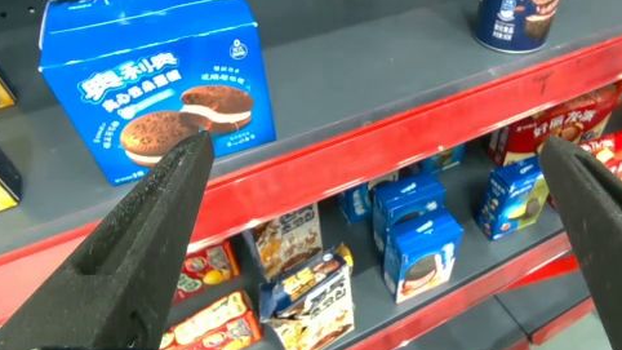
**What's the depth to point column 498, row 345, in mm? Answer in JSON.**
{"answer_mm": 937}

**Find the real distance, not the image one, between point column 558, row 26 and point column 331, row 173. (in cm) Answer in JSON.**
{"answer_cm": 26.6}

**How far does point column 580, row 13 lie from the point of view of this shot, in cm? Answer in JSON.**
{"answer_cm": 38.8}

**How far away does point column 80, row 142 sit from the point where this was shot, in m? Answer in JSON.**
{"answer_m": 0.308}

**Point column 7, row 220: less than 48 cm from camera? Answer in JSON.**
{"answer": true}

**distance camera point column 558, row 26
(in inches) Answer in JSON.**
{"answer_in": 14.7}

